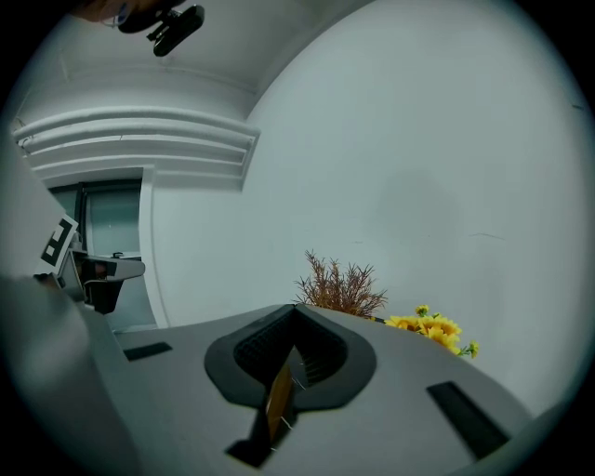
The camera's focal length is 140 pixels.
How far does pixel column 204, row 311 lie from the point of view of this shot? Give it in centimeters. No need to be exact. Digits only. 121
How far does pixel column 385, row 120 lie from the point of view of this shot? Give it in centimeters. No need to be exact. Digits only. 38
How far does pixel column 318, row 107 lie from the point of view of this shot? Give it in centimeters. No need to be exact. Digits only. 60
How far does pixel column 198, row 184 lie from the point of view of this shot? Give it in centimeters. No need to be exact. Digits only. 120
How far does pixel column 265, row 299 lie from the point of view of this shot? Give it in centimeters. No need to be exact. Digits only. 119
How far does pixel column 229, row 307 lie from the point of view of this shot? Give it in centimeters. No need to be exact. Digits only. 137
